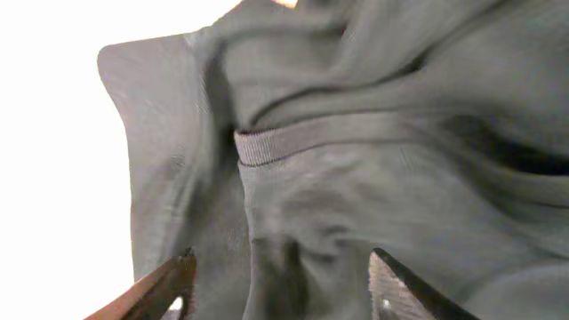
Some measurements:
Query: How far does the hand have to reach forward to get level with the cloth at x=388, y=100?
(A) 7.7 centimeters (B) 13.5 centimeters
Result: (A) 7.7 centimeters
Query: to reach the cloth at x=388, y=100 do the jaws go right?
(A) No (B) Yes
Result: (B) Yes
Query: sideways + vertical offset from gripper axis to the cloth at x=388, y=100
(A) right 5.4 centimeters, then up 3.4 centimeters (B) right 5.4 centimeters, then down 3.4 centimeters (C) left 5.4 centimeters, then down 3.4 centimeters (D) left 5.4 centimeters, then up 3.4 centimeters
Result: (A) right 5.4 centimeters, then up 3.4 centimeters
